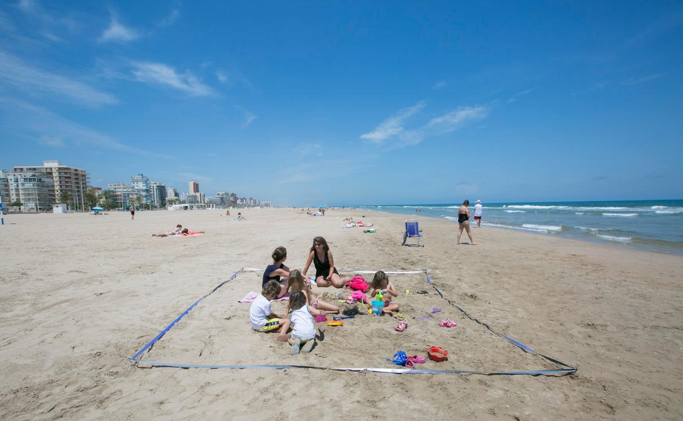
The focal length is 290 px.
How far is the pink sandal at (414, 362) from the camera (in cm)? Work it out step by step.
Endpoints: (406, 362), (426, 359)
Real size ≈ 22.7 cm
Size in the image = √((426 - 406)² + (362 - 359)²) = 20 px
Distance = focal length · real size / size in the image = 290 · 22.7 / 20 = 329.1 cm
